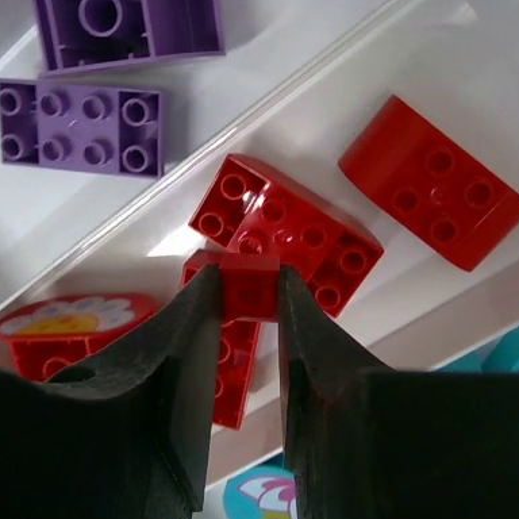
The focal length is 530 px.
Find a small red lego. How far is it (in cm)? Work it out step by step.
Position in the image: (52, 333)
Endpoints: (13, 355), (120, 295)
Apparent span = √((120 - 13)² + (355 - 295)²) = 123 px
Real span ≈ 4.5 cm
Distance = focal length × real span / apparent span = 530 × 4.5 / 123 = 19.4 cm
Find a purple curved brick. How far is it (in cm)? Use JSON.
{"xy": [130, 6], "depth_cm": 15.9}
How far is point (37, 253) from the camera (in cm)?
22.9
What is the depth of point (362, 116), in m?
0.191
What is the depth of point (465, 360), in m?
0.201
